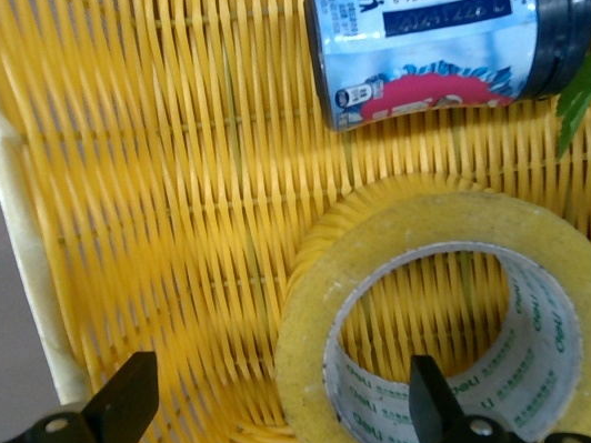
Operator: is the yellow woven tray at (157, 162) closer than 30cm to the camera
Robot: yep
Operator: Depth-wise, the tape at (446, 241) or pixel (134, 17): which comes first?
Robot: the tape at (446, 241)
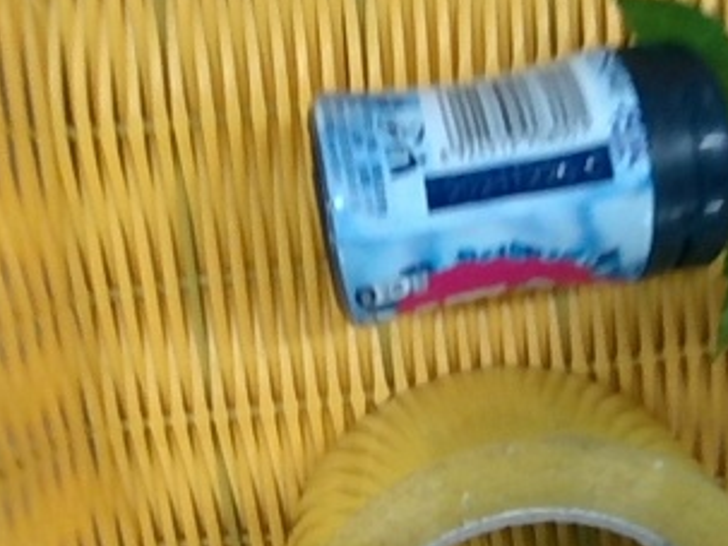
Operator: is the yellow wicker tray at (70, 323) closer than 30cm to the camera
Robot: yep
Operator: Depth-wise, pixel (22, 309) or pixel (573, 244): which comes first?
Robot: pixel (573, 244)
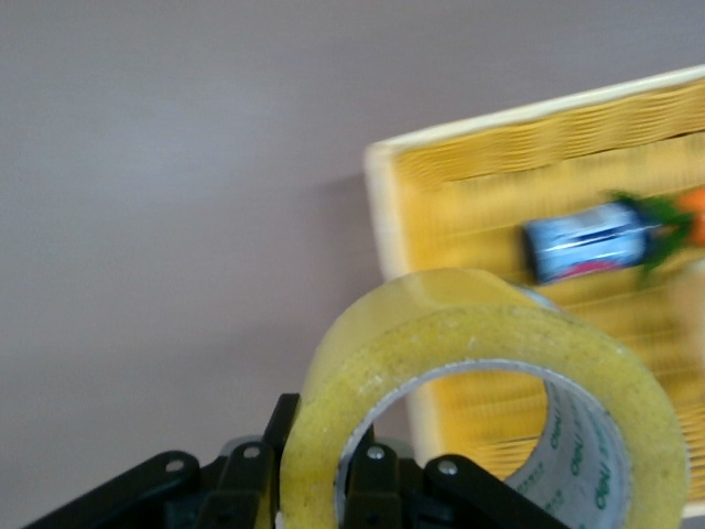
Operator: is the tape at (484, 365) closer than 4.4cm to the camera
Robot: nope
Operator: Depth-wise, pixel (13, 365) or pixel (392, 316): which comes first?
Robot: pixel (392, 316)
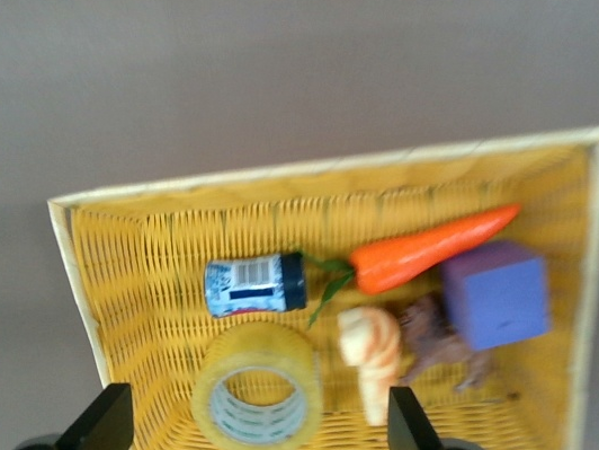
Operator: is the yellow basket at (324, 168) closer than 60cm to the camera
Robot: yep
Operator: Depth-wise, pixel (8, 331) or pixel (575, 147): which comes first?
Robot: pixel (575, 147)
